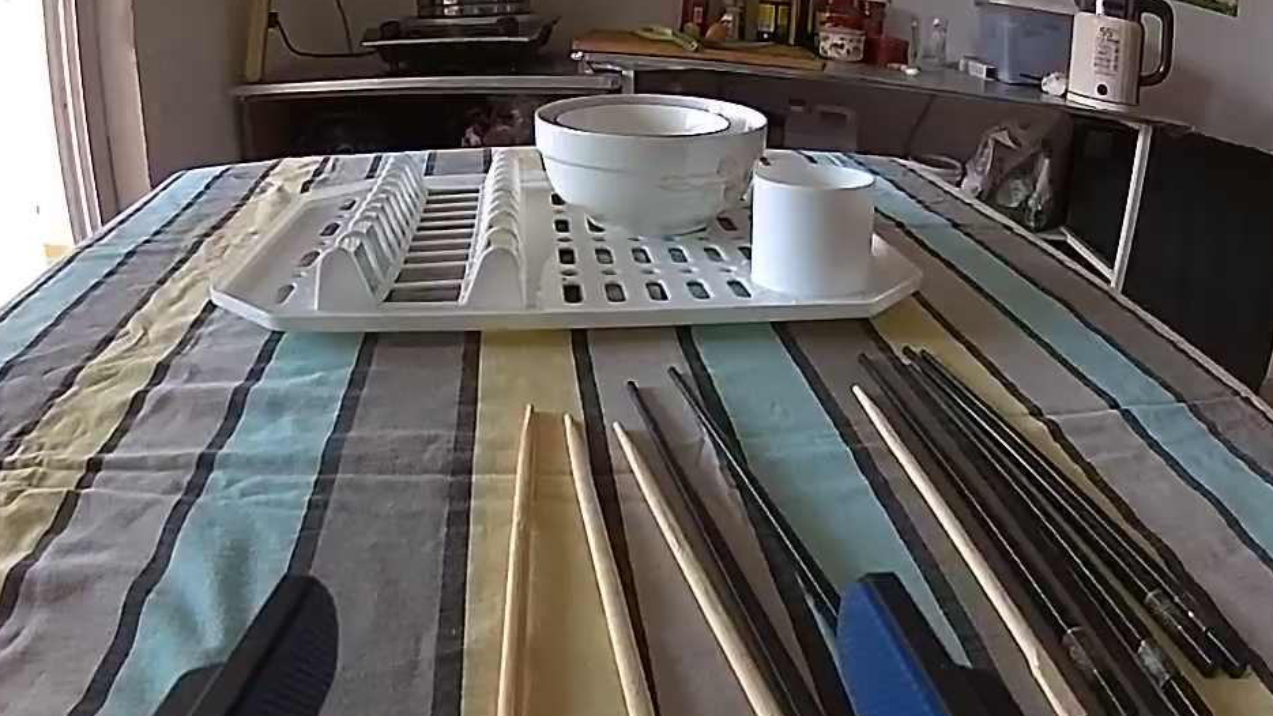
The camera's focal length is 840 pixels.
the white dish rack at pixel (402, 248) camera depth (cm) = 50
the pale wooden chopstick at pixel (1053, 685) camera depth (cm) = 20
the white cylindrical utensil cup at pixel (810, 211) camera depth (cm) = 41
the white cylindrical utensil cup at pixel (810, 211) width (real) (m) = 0.06
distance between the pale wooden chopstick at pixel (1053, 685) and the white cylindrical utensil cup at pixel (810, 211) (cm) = 27
